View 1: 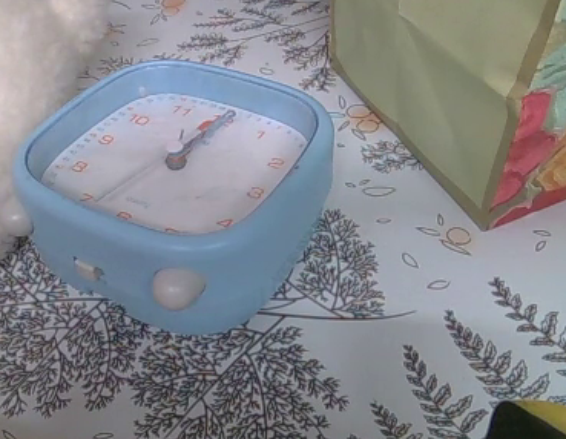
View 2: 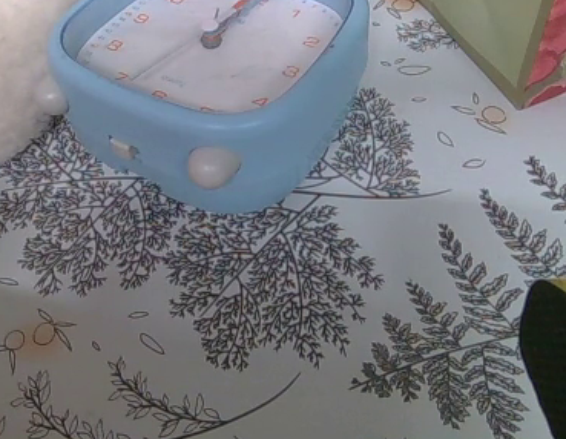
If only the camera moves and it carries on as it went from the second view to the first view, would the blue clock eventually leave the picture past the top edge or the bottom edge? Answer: the bottom edge
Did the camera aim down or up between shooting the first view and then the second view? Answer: down
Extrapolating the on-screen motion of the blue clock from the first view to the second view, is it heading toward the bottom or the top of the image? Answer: the top
